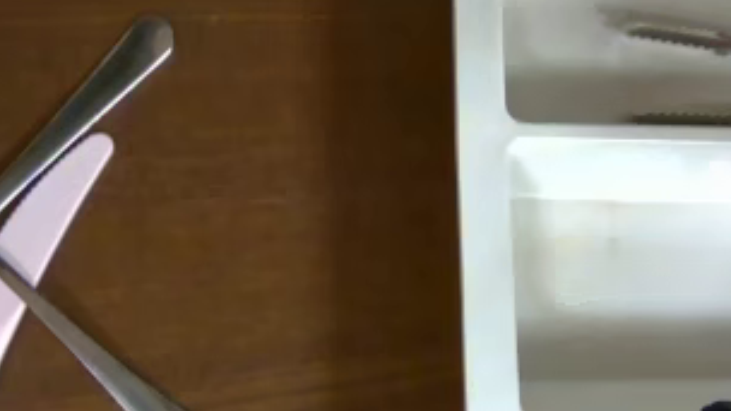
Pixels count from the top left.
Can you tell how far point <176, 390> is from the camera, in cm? 28.8 cm
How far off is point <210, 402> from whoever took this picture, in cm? 28.9 cm
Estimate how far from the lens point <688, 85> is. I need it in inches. 13.5 in
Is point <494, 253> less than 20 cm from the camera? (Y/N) N
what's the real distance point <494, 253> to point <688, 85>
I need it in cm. 14.3 cm
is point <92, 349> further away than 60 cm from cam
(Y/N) N
